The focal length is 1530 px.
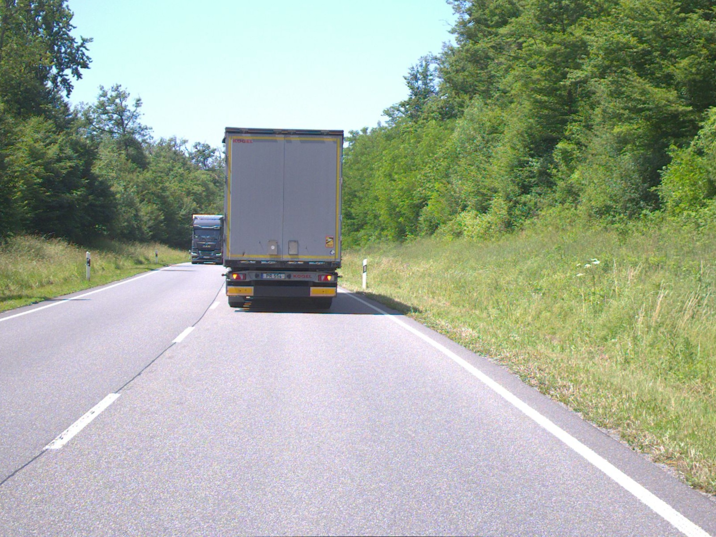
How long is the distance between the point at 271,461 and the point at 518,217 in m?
55.9

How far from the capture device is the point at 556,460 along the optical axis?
1086 centimetres

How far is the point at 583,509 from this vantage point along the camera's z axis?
892 centimetres

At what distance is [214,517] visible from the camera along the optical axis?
339 inches

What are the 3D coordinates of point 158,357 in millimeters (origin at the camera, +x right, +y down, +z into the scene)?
(-2604, 1149, 19999)

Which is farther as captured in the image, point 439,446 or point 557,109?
point 557,109

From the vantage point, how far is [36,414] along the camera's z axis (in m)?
13.6

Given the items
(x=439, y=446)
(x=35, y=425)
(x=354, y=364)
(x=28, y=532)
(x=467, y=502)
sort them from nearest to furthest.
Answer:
(x=28, y=532) < (x=467, y=502) < (x=439, y=446) < (x=35, y=425) < (x=354, y=364)

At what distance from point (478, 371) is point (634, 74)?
26623 millimetres

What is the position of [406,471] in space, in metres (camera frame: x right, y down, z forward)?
(0.32, 1.35, 10.29)

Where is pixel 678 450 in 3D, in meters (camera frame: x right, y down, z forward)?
(2.36, 1.33, 11.27)

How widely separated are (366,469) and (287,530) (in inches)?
91.5

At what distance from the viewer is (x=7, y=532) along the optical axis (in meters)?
8.21

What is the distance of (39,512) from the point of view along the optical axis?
865cm

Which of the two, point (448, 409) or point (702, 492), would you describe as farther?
point (448, 409)

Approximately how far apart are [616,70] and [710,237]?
1245 cm

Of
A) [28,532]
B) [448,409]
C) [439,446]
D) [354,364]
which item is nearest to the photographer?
[28,532]

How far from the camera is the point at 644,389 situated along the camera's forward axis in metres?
16.4

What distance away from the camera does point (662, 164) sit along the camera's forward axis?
44.2 metres

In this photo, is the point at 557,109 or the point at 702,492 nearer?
the point at 702,492

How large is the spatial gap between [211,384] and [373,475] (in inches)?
260

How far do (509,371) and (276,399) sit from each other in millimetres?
4519

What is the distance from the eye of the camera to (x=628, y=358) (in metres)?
20.8
